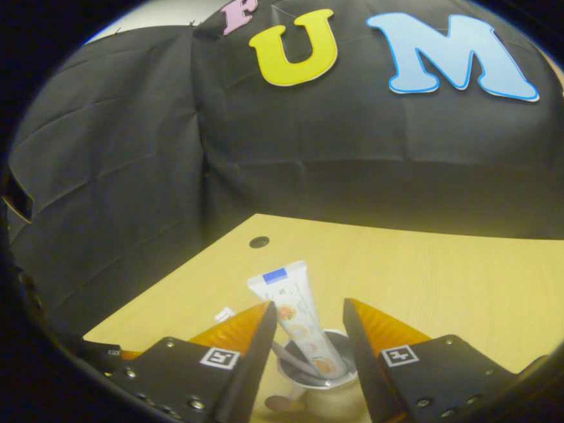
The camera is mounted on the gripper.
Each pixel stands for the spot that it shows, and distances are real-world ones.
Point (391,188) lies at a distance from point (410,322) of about 34.9 centimetres.
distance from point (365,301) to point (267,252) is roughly 27.4 centimetres
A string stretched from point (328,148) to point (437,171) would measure 28.6 centimetres.
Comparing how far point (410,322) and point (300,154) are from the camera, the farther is point (300,154).
